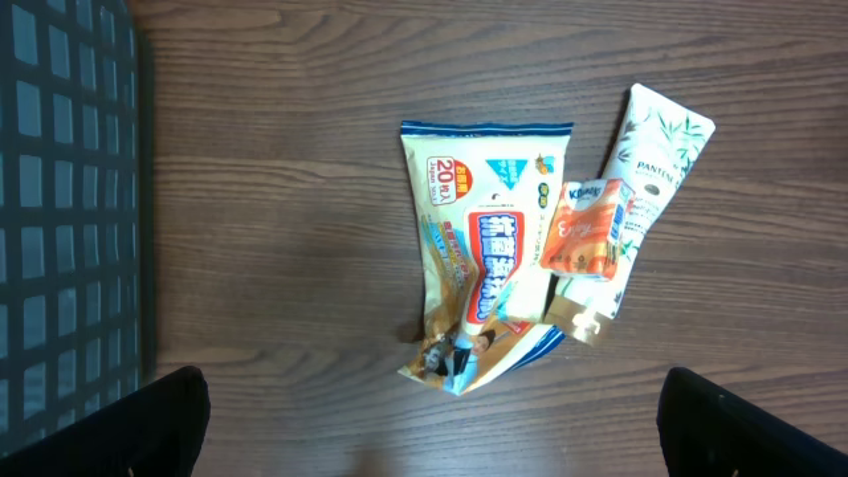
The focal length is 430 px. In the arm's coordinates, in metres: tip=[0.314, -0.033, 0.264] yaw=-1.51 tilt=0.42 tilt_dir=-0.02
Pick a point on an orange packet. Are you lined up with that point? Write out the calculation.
Orange packet: at (581, 252)
Spot straight below the gripper: (412, 268)
Error right in the picture: about 0.129 m
Error up in the picture: about 0.016 m
Picture right, in the arm's axes = (cos(yaw), sin(yaw)) = (cos(-1.51), sin(-1.51)) = (0.061, -0.998)
Picture up, in the arm's axes = (-sin(yaw), cos(yaw)) = (0.998, 0.061)
Move = error right * picture right + error up * picture up = 0.129 * (0.061, -0.998) + 0.016 * (0.998, 0.061) = (0.024, -0.128) m
New position = tip + move = (0.314, -0.033) + (0.024, -0.128) = (0.338, -0.161) m
Distance to move = sqrt(0.024^2 + (-0.128)^2) = 0.130 m
Lined up (within 0.02 m)? 0.130 >= 0.02, so no
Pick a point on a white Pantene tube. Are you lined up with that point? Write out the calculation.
White Pantene tube: at (664, 133)
Spot straight below the gripper: (412, 268)
Error right in the picture: about 0.201 m
Error up in the picture: about 0.111 m
Picture right, in the arm's axes = (cos(yaw), sin(yaw)) = (cos(-1.51), sin(-1.51)) = (0.061, -0.998)
Picture up, in the arm's axes = (-sin(yaw), cos(yaw)) = (0.998, 0.061)
Move = error right * picture right + error up * picture up = 0.201 * (0.061, -0.998) + 0.111 * (0.998, 0.061) = (0.123, -0.194) m
New position = tip + move = (0.314, -0.033) + (0.123, -0.194) = (0.437, -0.227) m
Distance to move = sqrt(0.123^2 + (-0.194)^2) = 0.230 m
Lined up (within 0.02 m)? 0.230 >= 0.02, so no
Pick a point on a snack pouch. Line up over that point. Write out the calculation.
Snack pouch: at (484, 166)
Spot straight below the gripper: (412, 268)
Error right in the picture: about 0.054 m
Error up in the picture: about 0.082 m
Picture right, in the arm's axes = (cos(yaw), sin(yaw)) = (cos(-1.51), sin(-1.51)) = (0.061, -0.998)
Picture up, in the arm's axes = (-sin(yaw), cos(yaw)) = (0.998, 0.061)
Move = error right * picture right + error up * picture up = 0.054 * (0.061, -0.998) + 0.082 * (0.998, 0.061) = (0.085, -0.049) m
New position = tip + move = (0.314, -0.033) + (0.085, -0.049) = (0.399, -0.082) m
Distance to move = sqrt(0.085^2 + (-0.049)^2) = 0.098 m
Lined up before moving (within 0.02 m)? 0.098 >= 0.02, so no
